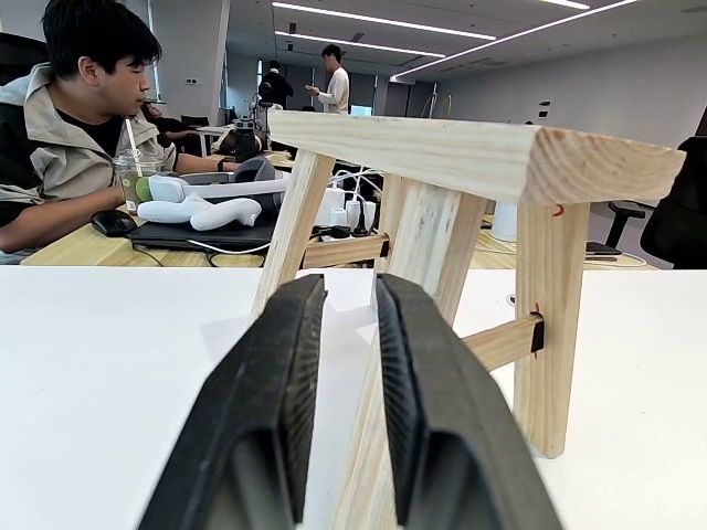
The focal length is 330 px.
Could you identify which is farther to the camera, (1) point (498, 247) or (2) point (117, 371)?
(1) point (498, 247)

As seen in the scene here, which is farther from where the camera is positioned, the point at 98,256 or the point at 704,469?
the point at 98,256

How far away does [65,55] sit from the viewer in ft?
2.375

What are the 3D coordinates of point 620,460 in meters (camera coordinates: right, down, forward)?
(0.210, 0.146, 0.261)

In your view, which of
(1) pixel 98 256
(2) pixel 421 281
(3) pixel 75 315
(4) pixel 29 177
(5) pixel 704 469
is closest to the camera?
(2) pixel 421 281

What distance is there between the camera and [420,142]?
126 millimetres

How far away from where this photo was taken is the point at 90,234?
59.9cm

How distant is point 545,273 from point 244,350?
211 mm

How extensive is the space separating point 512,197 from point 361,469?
14.2cm

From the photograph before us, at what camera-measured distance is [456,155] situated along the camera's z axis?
11.2 centimetres

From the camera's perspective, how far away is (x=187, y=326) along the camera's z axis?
366mm

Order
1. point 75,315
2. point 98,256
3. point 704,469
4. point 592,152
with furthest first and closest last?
point 98,256 → point 75,315 → point 704,469 → point 592,152

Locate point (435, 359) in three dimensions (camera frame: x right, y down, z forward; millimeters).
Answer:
(16, 16, 63)

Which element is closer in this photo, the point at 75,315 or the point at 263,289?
the point at 263,289

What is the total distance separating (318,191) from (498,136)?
0.160 meters

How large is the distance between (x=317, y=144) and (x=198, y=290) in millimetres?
315

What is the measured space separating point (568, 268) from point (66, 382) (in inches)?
15.31

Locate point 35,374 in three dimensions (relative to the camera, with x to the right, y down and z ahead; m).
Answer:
(-0.267, 0.086, 0.282)

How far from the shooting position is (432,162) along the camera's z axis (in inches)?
4.78

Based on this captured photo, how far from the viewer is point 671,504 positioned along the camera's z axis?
230 mm

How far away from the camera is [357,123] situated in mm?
162

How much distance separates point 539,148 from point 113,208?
1.017m

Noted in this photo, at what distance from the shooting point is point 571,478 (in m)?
0.243
